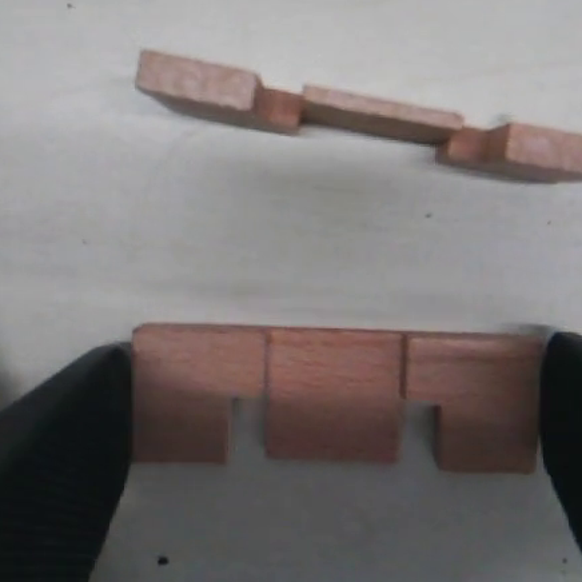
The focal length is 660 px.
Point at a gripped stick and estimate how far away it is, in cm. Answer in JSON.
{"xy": [335, 394], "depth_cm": 11.9}
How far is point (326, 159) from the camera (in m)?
0.125
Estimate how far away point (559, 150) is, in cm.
10.0
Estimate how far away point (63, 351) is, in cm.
12.6
